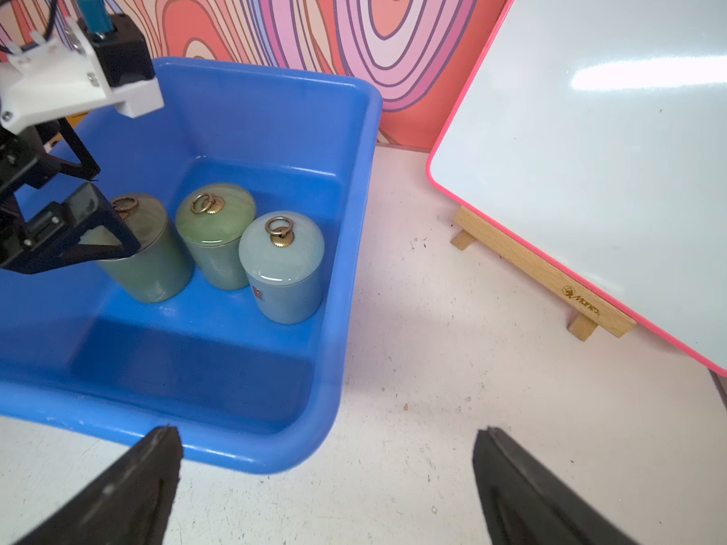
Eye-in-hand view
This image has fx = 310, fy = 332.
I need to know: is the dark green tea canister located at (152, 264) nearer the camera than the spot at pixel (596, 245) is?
Yes
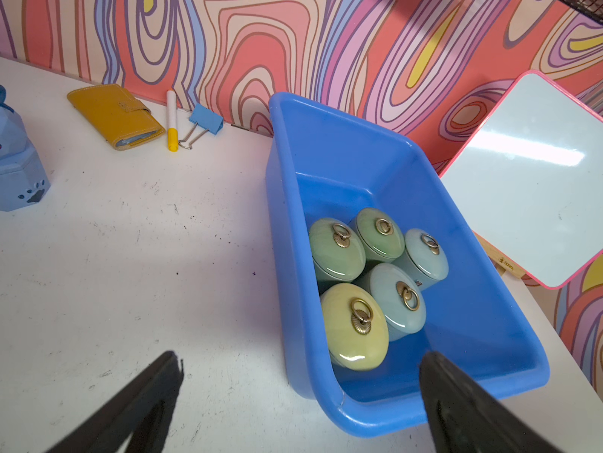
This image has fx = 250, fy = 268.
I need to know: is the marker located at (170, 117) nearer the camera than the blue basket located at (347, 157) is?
Yes
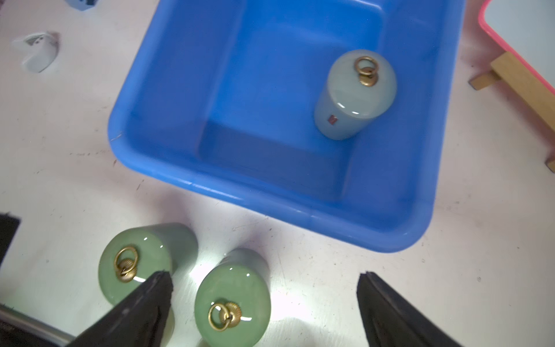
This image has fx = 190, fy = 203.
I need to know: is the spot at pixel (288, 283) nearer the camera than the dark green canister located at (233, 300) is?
No
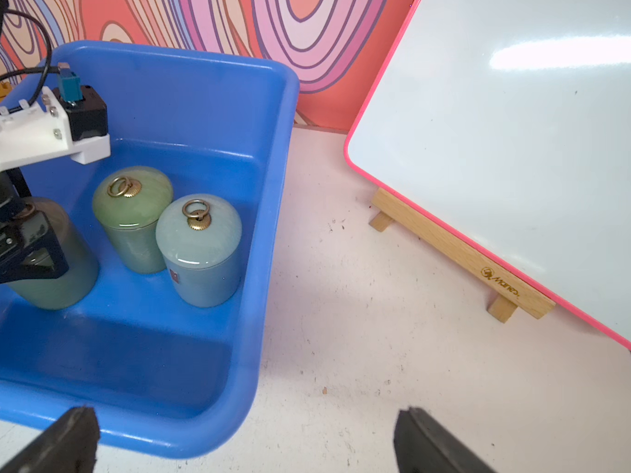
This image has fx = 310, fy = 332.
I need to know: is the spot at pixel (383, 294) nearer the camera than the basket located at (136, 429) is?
No
